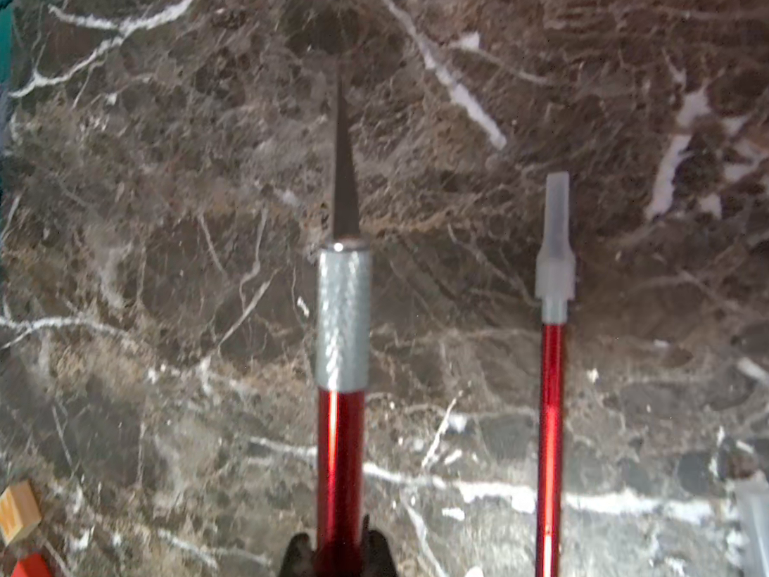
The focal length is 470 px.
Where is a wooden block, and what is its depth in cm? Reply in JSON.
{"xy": [15, 508], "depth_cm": 33.5}
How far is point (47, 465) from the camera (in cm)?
33.8
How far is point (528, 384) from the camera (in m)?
0.18
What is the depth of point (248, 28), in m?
0.24
